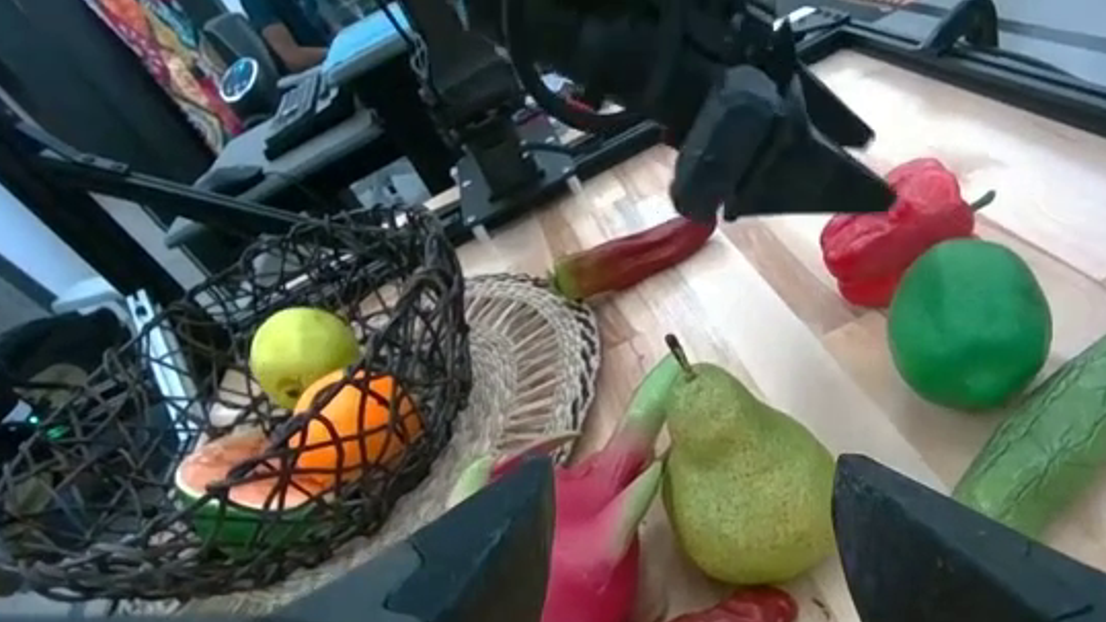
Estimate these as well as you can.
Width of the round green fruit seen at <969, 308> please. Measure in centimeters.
7.1 centimeters
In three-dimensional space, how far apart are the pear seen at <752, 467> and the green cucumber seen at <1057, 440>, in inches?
4.4 inches
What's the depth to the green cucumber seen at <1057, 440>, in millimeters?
249 millimeters
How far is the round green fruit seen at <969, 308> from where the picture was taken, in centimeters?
28.3 centimeters
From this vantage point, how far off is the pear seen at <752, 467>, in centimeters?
26.3 centimeters
